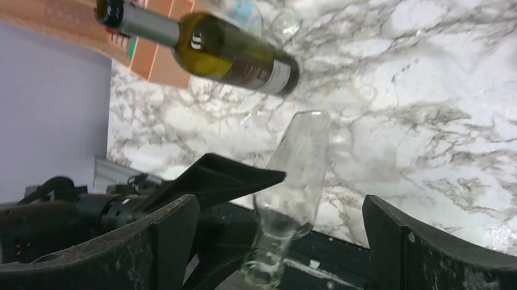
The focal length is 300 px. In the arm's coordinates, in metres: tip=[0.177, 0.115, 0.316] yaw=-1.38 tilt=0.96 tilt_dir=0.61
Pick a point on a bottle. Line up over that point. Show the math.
Bottle: at (218, 52)
Where the gripper would land: (400, 170)
Offset right in the picture ~ -0.159 m
Offset up in the picture ~ 0.138 m
Picture right, in the arm's axes = (cos(yaw), sin(yaw)) = (cos(-1.38), sin(-1.38)) = (0.190, -0.982)
Picture up, in the arm's axes = (-sin(yaw), cos(yaw)) = (0.982, 0.190)
Move = offset right * picture right + offset up * picture up = -0.159 * (0.190, -0.982) + 0.138 * (0.982, 0.190) = (0.105, 0.182) m
Target = tip + move = (0.177, 0.115) + (0.105, 0.182) = (0.282, 0.297) m
Length of the move = sqrt(0.105**2 + 0.182**2) = 0.210 m
Lined up already (within 0.02 m)? 0.210 >= 0.02, so no
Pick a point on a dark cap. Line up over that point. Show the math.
Dark cap: at (103, 11)
Where the gripper would land: (400, 170)
Offset right in the picture ~ -0.185 m
Offset up in the picture ~ 0.146 m
Picture right, in the arm's axes = (cos(yaw), sin(yaw)) = (cos(-1.38), sin(-1.38)) = (0.190, -0.982)
Picture up, in the arm's axes = (-sin(yaw), cos(yaw)) = (0.982, 0.190)
Move = offset right * picture right + offset up * picture up = -0.185 * (0.190, -0.982) + 0.146 * (0.982, 0.190) = (0.108, 0.209) m
Target = tip + move = (0.177, 0.115) + (0.108, 0.209) = (0.285, 0.324) m
Length of the move = sqrt(0.108**2 + 0.209**2) = 0.235 m
Lined up already (within 0.02 m)? 0.235 >= 0.02, so no
